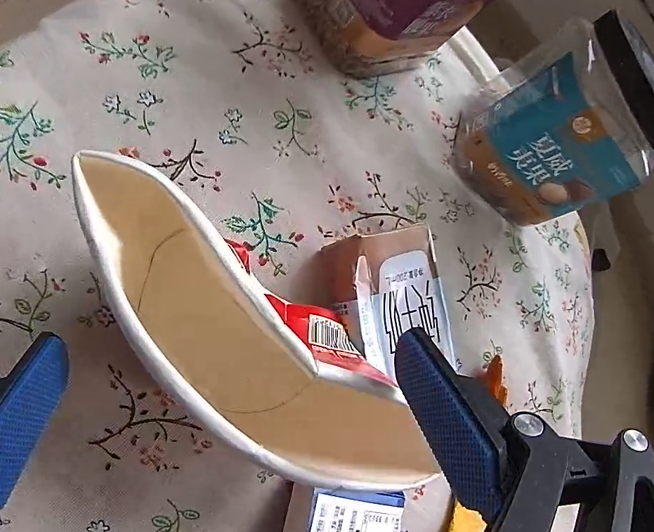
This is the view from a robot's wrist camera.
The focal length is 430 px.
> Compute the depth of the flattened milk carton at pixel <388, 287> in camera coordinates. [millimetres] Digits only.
207
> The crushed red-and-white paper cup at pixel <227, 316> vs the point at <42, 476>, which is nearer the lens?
crushed red-and-white paper cup at pixel <227, 316>
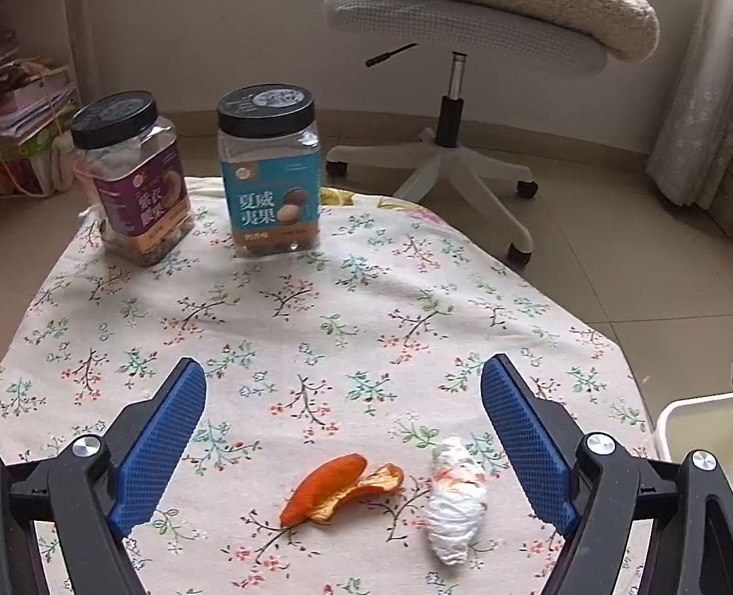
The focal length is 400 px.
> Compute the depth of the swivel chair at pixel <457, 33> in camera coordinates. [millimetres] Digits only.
475
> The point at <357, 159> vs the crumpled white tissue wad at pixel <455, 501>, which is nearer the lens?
crumpled white tissue wad at pixel <455, 501>
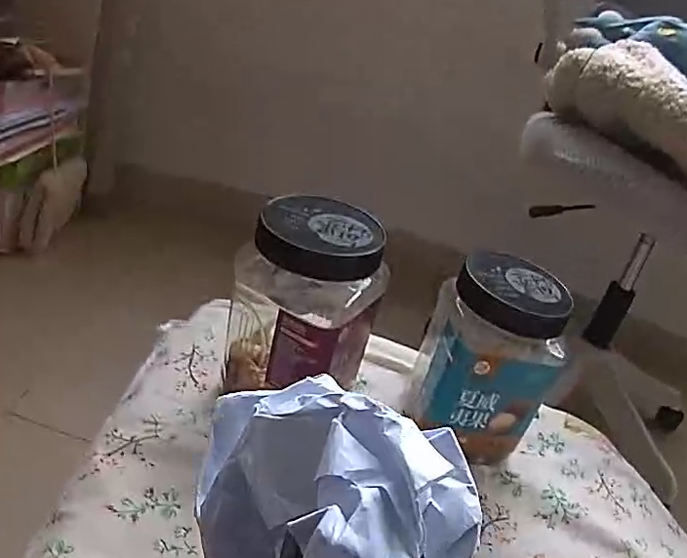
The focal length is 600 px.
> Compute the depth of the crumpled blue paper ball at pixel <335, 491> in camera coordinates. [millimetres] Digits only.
104
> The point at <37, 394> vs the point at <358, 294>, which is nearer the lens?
point at <358, 294>
